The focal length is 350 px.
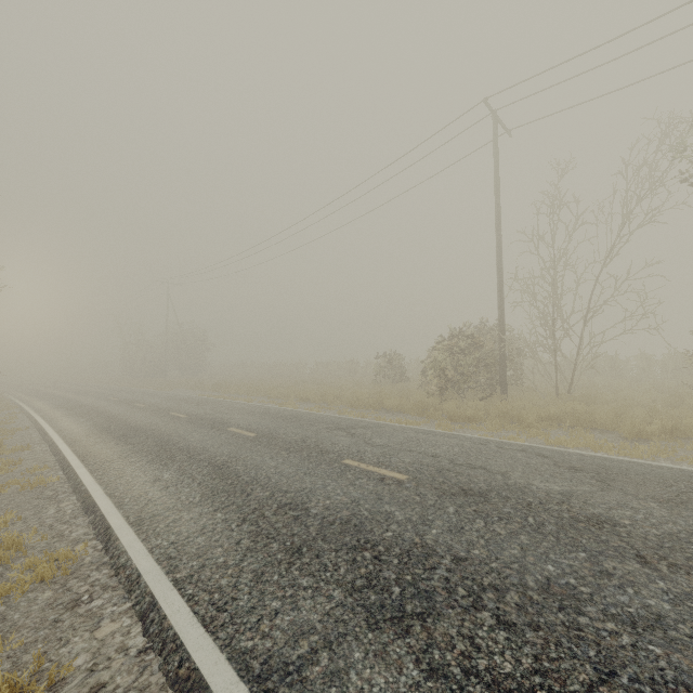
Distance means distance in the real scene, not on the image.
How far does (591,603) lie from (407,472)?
10.8 ft

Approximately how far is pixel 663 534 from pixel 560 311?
34.1ft

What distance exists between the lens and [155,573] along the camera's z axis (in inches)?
147

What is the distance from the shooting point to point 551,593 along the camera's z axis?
299 cm

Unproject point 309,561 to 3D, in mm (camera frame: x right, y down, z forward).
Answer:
(-399, 2298, 3705)

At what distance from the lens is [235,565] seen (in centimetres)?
374

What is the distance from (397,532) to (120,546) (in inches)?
137

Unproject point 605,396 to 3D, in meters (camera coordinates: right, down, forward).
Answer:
(9.27, 1.80, 12.39)

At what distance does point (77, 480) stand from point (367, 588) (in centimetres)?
675

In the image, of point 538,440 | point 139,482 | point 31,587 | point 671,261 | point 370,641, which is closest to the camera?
point 370,641

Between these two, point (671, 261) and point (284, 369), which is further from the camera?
point (671, 261)

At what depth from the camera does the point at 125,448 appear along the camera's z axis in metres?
8.88

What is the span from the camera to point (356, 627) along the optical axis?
9.21ft

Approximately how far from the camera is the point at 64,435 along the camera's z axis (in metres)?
11.1

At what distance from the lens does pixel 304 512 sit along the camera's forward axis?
188 inches

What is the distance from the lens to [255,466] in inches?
268

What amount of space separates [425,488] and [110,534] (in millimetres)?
4452

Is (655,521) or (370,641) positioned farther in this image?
(655,521)

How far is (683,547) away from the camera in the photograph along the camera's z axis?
353 centimetres

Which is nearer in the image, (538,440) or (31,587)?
(31,587)

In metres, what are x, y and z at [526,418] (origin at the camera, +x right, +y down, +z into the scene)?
(5.17, 2.07, 9.94)

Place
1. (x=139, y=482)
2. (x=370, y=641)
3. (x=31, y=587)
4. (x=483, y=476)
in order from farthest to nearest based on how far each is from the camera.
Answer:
(x=139, y=482) → (x=483, y=476) → (x=31, y=587) → (x=370, y=641)
